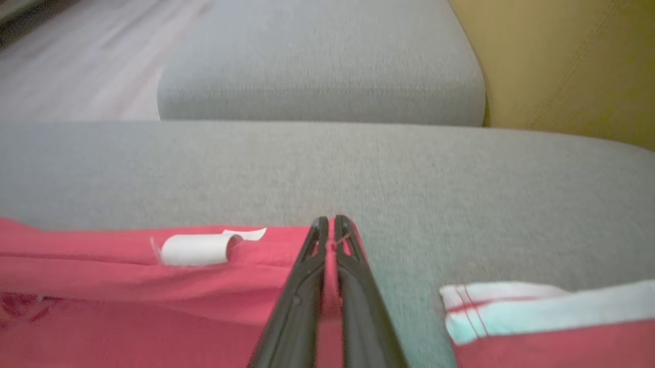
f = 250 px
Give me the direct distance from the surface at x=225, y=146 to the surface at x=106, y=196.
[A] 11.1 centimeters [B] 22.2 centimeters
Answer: [A]
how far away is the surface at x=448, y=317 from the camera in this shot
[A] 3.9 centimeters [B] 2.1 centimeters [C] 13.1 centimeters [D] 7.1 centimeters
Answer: [C]
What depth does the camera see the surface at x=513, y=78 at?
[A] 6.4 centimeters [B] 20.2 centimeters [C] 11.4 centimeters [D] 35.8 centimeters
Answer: [D]
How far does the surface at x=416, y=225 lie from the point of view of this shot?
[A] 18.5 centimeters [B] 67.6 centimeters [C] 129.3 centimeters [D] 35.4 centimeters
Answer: [A]
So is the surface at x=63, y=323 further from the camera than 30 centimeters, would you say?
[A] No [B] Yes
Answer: [A]
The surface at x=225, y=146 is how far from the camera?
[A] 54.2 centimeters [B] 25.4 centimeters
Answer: [B]
